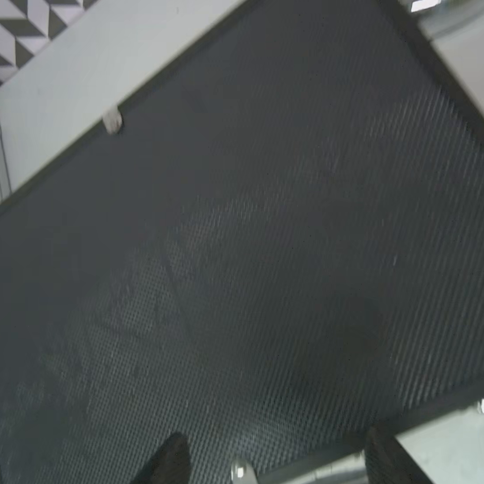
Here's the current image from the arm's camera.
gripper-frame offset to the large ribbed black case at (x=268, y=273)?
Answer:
1.1 cm right; 2.6 cm up; 5.9 cm forward
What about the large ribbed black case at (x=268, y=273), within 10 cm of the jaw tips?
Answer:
yes
